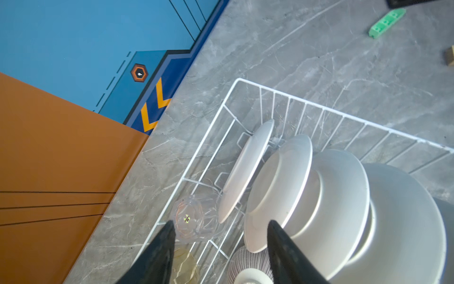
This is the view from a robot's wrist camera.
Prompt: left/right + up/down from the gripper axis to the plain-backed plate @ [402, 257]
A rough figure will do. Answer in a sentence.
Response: Go 16 cm right and 6 cm down.

